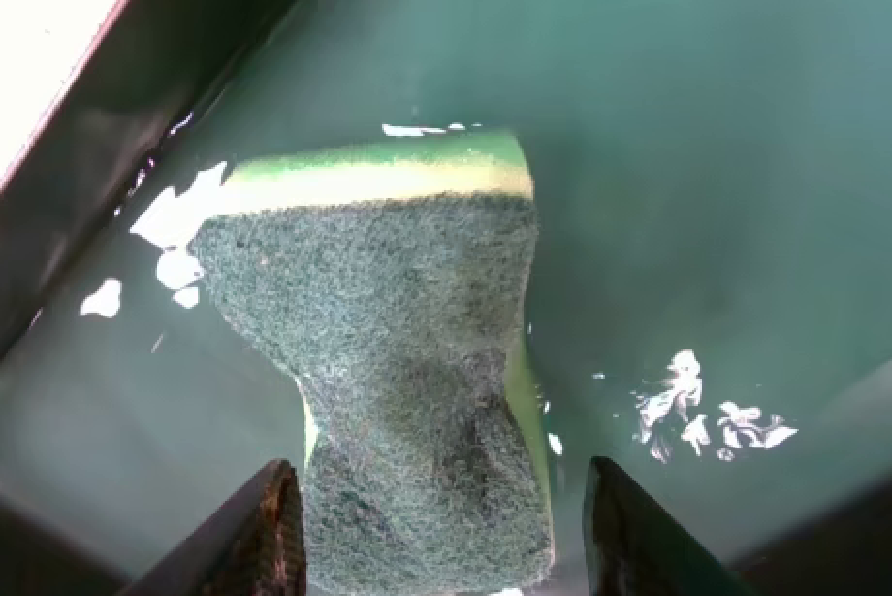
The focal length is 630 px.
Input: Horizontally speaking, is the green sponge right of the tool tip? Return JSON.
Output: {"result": false}
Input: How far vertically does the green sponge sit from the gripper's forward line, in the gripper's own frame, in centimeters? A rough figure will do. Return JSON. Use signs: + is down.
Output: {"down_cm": -3}
